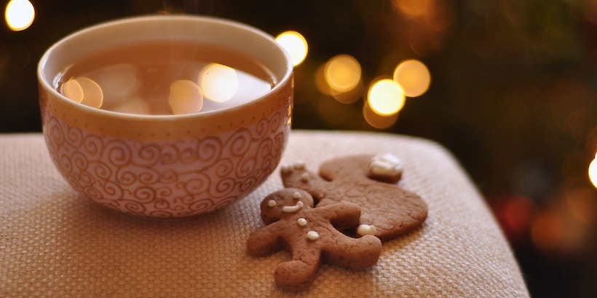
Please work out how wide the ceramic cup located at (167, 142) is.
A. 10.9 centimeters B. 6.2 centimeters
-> A.
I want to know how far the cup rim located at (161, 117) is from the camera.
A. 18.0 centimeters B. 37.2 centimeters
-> B.
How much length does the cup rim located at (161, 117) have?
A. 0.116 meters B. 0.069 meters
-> A.
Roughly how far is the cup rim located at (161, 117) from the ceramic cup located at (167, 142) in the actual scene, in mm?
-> 11 millimeters.
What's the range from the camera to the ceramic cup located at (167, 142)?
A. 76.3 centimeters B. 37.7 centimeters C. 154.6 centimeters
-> B.
